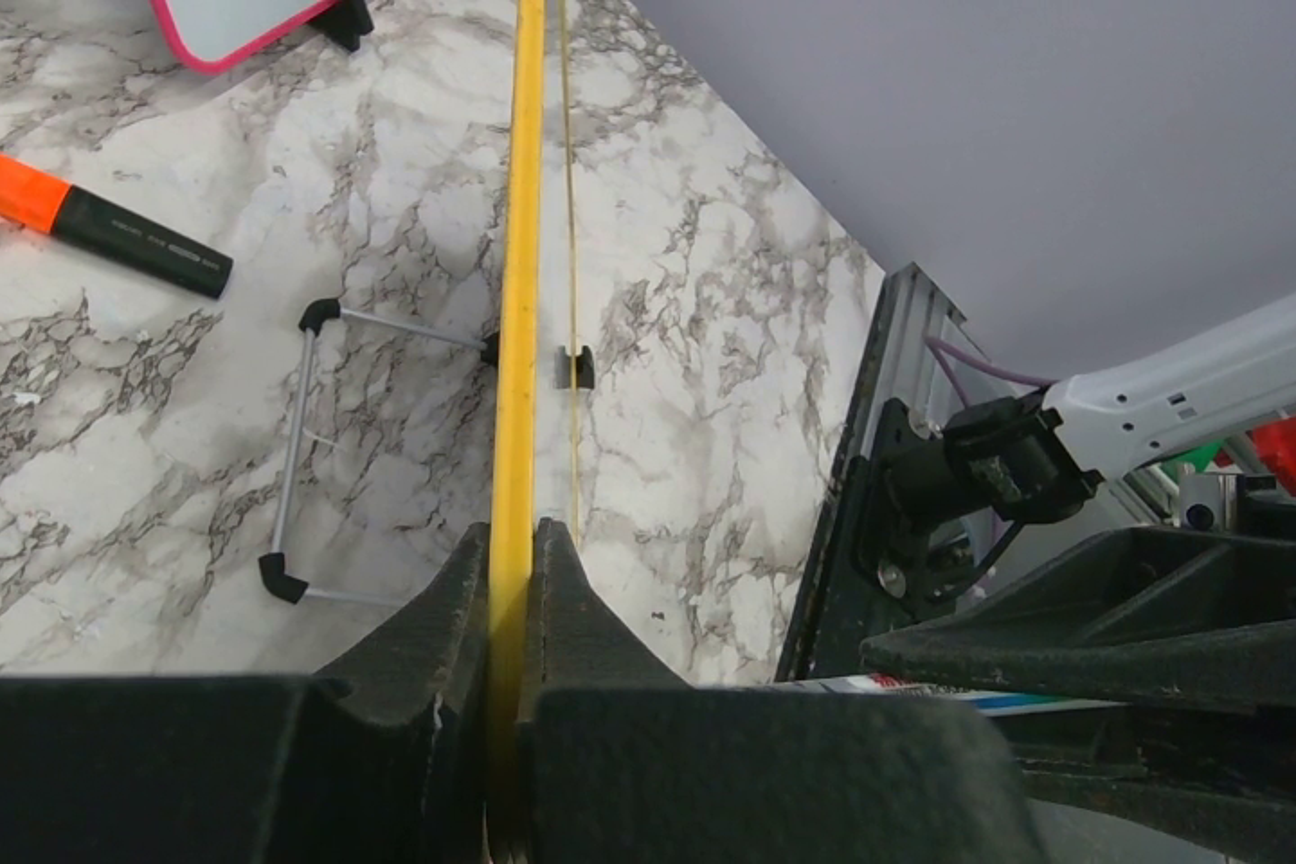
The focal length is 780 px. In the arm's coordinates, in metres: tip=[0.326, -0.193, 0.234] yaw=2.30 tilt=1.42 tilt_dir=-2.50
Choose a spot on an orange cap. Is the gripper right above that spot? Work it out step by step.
Orange cap: at (15, 189)
Where the gripper would land: (254, 721)
Error right in the image ~ -0.142 m
Error up in the image ~ 0.198 m
Image right, in the arm's axes = (cos(yaw), sin(yaw)) = (cos(2.30), sin(2.30)) = (-0.666, 0.746)
Image up, in the arm's axes = (-sin(yaw), cos(yaw)) = (-0.746, -0.666)
Move = error right * image right + error up * image up = -0.142 * (-0.666, 0.746) + 0.198 * (-0.746, -0.666) = (-0.053, -0.238) m
New position = tip + move = (0.326, -0.193) + (-0.053, -0.238) = (0.273, -0.431) m
Length of the move = sqrt((-0.053)**2 + (-0.238)**2) = 0.244 m
Lined up (within 0.02 m)? 0.244 >= 0.02, so no
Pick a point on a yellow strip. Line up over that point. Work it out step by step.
Yellow strip: at (522, 206)
Where the gripper would land: (254, 721)
Error right in the image ~ -0.016 m, after correcting for the viewing angle (in raw pixels, the point is right of the landing spot)
Error up in the image ~ 0.054 m
Image right, in the arm's axes = (cos(yaw), sin(yaw)) = (cos(2.30), sin(2.30)) = (-0.666, 0.746)
Image up, in the arm's axes = (-sin(yaw), cos(yaw)) = (-0.746, -0.666)
Move = error right * image right + error up * image up = -0.016 * (-0.666, 0.746) + 0.054 * (-0.746, -0.666) = (-0.030, -0.048) m
New position = tip + move = (0.326, -0.193) + (-0.030, -0.048) = (0.296, -0.241) m
Length of the move = sqrt((-0.030)**2 + (-0.048)**2) = 0.057 m
Already lined up (within 0.02 m)? 0.057 >= 0.02, so no
